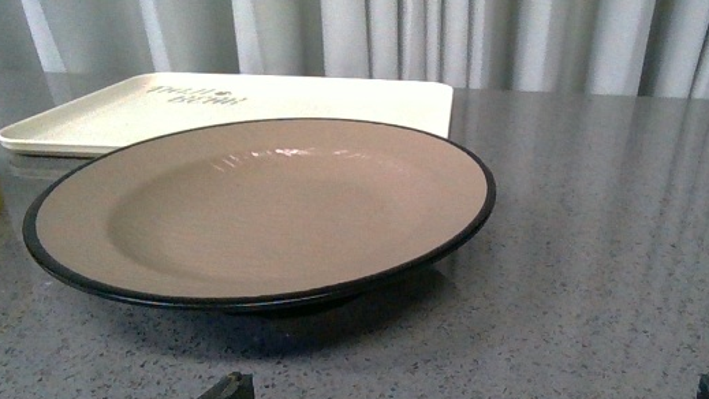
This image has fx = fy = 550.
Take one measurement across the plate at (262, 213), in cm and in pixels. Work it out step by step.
Physical size ~ 20.5 cm
Edge pixels: (28, 214), (489, 214)
Size in the image = 489 - 28 = 461 px
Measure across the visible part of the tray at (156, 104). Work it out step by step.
Physical size ~ 41.5 cm
Edge pixels: (21, 120), (451, 95)
Size in the image = sqrt((451 - 21)**2 + (120 - 95)**2) = 431 px
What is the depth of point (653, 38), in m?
0.666
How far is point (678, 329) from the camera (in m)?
0.259
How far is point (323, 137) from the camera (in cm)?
36.6
